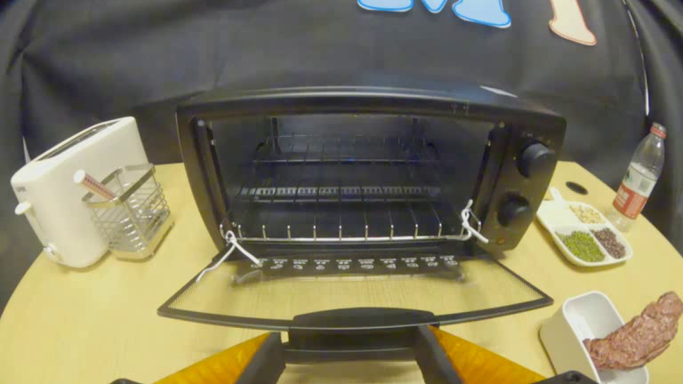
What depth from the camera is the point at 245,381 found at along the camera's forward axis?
0.083 metres

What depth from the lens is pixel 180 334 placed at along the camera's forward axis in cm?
21.4

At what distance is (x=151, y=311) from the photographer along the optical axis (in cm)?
23.4

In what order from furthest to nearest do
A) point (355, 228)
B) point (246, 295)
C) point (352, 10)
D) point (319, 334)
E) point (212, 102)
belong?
point (352, 10), point (355, 228), point (246, 295), point (212, 102), point (319, 334)

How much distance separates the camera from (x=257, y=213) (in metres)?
0.348

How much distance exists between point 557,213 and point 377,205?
0.960 feet

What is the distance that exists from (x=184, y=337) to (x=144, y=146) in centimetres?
53.3

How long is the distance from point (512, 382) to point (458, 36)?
0.658 m

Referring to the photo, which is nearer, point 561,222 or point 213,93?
point 213,93

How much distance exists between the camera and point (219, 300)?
258 mm

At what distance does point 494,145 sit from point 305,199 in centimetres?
23.4

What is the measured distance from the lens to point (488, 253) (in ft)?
0.991

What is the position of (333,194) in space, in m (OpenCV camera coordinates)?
(-0.011, 0.003, 0.363)

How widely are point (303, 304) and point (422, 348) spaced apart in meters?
0.162

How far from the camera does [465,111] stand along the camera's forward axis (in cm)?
20.4

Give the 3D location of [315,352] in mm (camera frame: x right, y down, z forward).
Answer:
(-15, 99, 132)

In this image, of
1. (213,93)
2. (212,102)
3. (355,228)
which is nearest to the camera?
(212,102)

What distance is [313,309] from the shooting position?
252 mm

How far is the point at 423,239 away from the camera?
308 mm

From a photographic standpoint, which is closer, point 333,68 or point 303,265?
point 303,265

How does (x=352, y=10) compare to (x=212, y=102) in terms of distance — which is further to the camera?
(x=352, y=10)

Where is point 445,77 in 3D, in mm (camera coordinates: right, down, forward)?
(219, -281, 536)

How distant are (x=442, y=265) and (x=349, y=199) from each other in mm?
147
